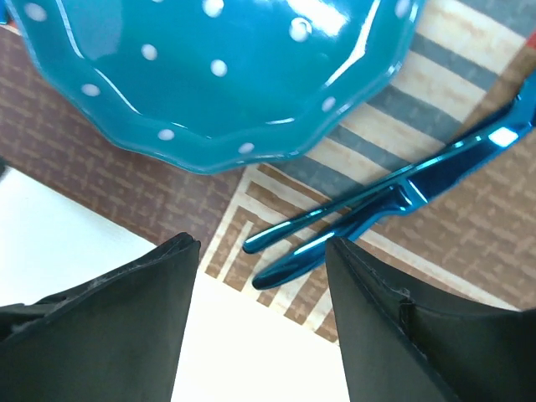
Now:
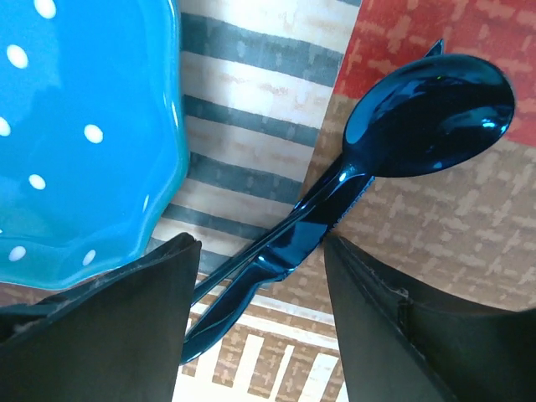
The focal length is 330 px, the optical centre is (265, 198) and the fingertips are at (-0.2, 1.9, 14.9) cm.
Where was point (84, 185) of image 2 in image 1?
[264, 80]
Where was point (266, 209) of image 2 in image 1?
[417, 142]
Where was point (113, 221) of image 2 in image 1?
[276, 122]
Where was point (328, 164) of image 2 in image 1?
[493, 110]
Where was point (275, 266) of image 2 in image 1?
[400, 202]
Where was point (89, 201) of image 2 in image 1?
[261, 97]
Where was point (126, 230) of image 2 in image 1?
[291, 132]
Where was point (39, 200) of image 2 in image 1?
[215, 86]
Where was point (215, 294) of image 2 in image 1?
[328, 221]
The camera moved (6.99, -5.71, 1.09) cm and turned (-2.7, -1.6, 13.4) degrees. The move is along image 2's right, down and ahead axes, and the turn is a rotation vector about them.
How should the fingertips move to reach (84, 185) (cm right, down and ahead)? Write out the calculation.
Same point in image 1: (264, 80)
Lens distortion: small
Corrected for the turn = (264, 80) rotated by (2.7, 1.6, -13.4) degrees = (244, 65)
Disparity in x = 244 − 84 = 160 px
Pixels from centre = 244 − 265 = -21 px
Depth = (focal length × move right − pixels from centre × move ahead) ÷ disparity = (330 × 6.99 − (-21) × 1.09) ÷ 160 = (2306.7 − (-22.89)) ÷ 160 = 2329.59 ÷ 160 = 14.6 cm
Right of the camera = (x − centre x) × depth ÷ focal length = (84 − 265) × 14.6 ÷ 330 = -8.0 cm
Down from the camera = (y − centre y) × depth ÷ focal length = (185 − 198) × 14.6 ÷ 330 = -0.6 cm
Offset = (right, down, depth) − fingertips = (-8.0, -0.6, 14.6) − (-0.2, 1.9, 14.9) = (-7.8, -2.5, -0.3) cm
Would the fingertips close on that exact spot? no
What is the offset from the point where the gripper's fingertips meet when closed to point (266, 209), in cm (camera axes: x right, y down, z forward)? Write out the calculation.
Same point in image 1: (417, 142)
Lens distortion: small
Corrected for the turn = (417, 142) rotated by (2.7, 1.6, -13.4) degrees = (411, 89)
Disparity in x = 411 − 266 = 145 px
Pixels from centre = 411 − 265 = 146 px
Depth = (focal length × move right − pixels from centre × move ahead) ÷ disparity = (330 × 6.99 − 146 × 1.09) ÷ 145 = (2306.7 − 159.14) ÷ 145 = 2147.56 ÷ 145 = 14.8 cm
Right of the camera = (x − centre x) × depth ÷ focal length = (266 − 265) × 14.8 ÷ 330 = 0.0 cm
Down from the camera = (y − centre y) × depth ÷ focal length = (209 − 198) × 14.8 ÷ 330 = 0.5 cm
Offset = (right, down, depth) − fingertips = (0.0, 0.5, 14.8) − (-0.2, 1.9, 14.9) = (0.2, -1.4, -0.1) cm
Would the fingertips close on that exact spot? maybe
